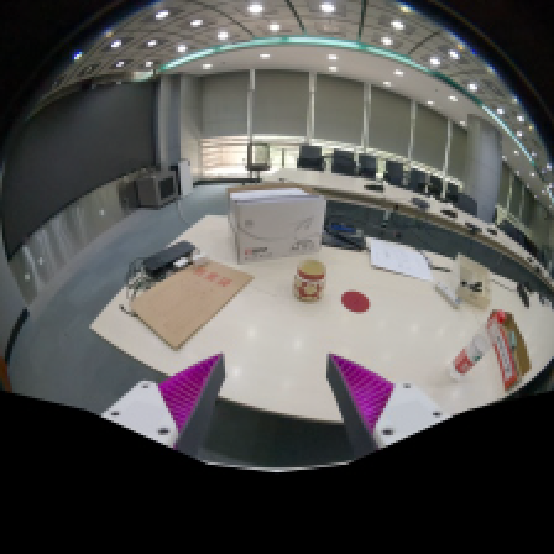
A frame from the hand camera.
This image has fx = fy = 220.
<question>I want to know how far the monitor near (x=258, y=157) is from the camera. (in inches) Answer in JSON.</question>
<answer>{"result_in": 168.5}</answer>
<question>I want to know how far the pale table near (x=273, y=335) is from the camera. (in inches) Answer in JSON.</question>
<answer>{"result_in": 20.1}</answer>
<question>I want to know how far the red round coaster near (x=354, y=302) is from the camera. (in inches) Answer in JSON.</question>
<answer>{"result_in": 24.2}</answer>
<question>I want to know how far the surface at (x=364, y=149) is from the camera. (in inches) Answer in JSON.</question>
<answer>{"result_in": 167.7}</answer>
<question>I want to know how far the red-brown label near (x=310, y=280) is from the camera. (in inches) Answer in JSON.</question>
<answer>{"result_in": 22.3}</answer>
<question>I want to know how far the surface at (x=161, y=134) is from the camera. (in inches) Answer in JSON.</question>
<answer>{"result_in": 121.2}</answer>
